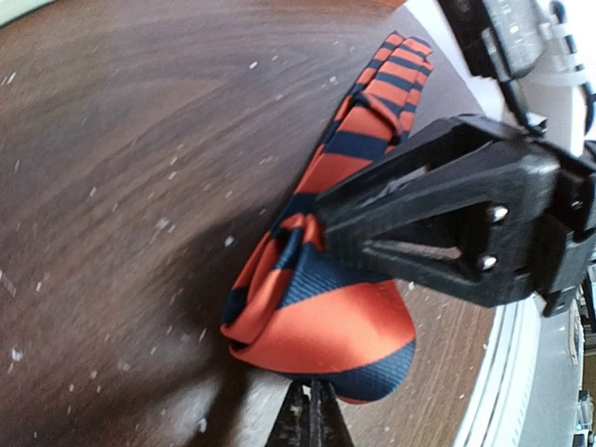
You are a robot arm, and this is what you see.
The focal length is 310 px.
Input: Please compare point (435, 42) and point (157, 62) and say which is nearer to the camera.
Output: point (157, 62)
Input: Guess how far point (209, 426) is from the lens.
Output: 0.095 m
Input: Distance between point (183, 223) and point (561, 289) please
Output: 0.148 m
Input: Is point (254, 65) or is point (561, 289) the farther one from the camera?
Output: point (254, 65)
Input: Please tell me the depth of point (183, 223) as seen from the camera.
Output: 0.114 m
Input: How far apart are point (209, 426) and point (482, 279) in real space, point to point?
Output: 0.116 m
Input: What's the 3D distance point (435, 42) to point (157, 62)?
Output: 0.500 m
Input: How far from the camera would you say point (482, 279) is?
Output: 0.107 m
